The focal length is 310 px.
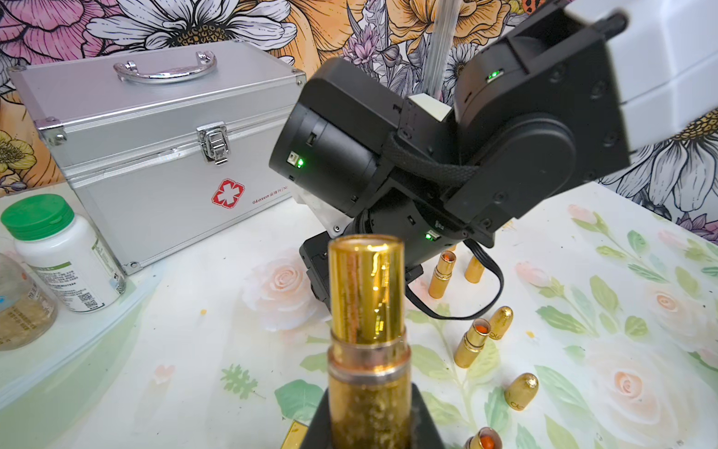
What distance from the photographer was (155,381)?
11.10 inches

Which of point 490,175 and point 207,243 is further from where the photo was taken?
point 207,243

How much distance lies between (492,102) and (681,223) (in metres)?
0.672

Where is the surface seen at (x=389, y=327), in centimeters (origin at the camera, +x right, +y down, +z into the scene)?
(0.7, 2.1, 6.6)

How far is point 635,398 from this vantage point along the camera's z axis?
0.944 ft

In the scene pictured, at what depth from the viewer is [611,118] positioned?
125 mm

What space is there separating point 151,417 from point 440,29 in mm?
888

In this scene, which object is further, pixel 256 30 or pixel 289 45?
pixel 289 45

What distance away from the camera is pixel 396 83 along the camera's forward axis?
811 millimetres

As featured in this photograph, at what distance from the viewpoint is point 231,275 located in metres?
0.368

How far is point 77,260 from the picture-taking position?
0.288 metres

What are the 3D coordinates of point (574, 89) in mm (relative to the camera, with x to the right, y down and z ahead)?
(87, -51, 120)

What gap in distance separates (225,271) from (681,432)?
1.584ft

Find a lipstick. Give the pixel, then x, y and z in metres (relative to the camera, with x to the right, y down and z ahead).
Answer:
[366, 343], at (0.002, 0.024, 0.065)

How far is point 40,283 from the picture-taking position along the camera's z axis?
0.328m

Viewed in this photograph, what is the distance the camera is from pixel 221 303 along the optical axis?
13.44 inches

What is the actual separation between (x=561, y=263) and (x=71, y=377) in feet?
1.799

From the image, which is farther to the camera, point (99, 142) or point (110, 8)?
point (110, 8)
